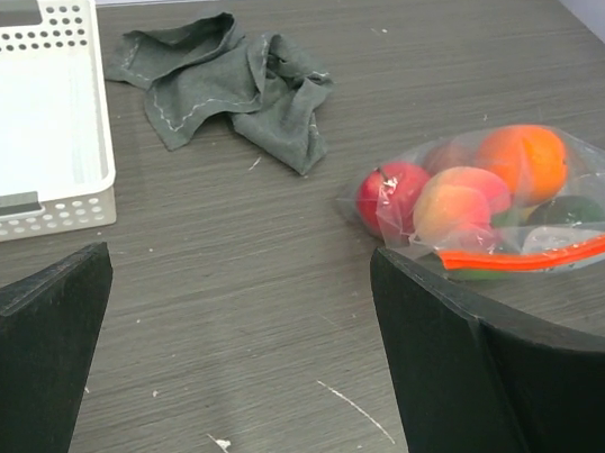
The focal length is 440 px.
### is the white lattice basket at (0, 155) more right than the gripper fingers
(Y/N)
N.

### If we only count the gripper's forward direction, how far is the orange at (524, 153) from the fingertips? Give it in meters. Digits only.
0.195

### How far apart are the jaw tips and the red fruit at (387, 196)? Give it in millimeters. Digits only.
309

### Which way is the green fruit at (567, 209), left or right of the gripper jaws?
right

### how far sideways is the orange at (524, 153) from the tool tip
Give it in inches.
9.6 right

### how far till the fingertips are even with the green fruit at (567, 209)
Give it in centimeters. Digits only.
15.4

